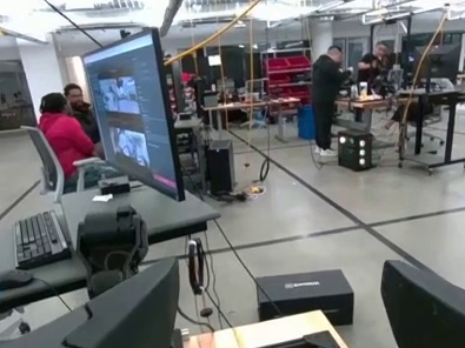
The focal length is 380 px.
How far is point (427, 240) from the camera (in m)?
3.203
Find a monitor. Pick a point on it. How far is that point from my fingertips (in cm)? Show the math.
Where the fingertips would meet: pixel (282, 274), depth ≈ 10.9 cm
Monitor: pixel (128, 89), depth ≈ 109.6 cm
Forward = object depth - fingertip depth = 109.6 - 10.9 = 98.7 cm
Right of the fingertips ≈ -34.5 cm
Down from the fingertips ≈ -36.3 cm
Straight-line distance = √(forward² + right² + down²) = √(98.7² + (-34.5)² + (-36.3)²) = 110.7 cm
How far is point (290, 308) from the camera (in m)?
2.161
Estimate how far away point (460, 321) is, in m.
0.073
